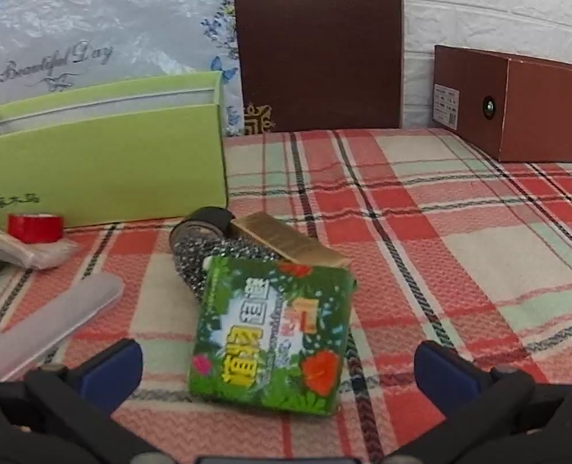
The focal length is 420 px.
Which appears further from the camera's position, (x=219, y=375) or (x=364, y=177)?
(x=364, y=177)

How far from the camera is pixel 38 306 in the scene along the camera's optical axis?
8.91 inches

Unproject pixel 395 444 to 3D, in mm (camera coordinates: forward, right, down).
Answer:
(147, 43, 82)

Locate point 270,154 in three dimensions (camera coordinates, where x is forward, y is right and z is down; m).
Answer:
(0.441, -0.016, -0.082)

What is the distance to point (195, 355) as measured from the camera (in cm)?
16.6

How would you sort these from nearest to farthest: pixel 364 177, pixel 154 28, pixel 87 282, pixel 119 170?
pixel 87 282, pixel 119 170, pixel 364 177, pixel 154 28

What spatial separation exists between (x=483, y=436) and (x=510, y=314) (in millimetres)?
175

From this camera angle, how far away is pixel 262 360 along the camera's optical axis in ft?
0.53

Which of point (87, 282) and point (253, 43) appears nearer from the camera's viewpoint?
point (87, 282)

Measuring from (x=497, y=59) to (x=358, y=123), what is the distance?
207 millimetres

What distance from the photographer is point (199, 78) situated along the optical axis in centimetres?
41.7

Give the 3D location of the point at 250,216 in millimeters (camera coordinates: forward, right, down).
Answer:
(262, -22, -9)

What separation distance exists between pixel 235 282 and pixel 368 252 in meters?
0.12

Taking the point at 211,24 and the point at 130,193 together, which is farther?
the point at 211,24

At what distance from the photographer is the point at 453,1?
48.6cm

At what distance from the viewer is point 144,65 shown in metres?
0.47

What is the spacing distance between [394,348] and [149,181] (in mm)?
212

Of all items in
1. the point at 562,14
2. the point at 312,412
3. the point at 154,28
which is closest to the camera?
the point at 312,412

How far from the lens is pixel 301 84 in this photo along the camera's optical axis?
1.654ft

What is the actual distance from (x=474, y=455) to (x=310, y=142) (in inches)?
16.67

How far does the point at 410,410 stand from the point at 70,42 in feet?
1.74

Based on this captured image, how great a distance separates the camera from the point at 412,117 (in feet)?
1.82

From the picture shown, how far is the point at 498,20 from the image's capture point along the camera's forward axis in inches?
19.65
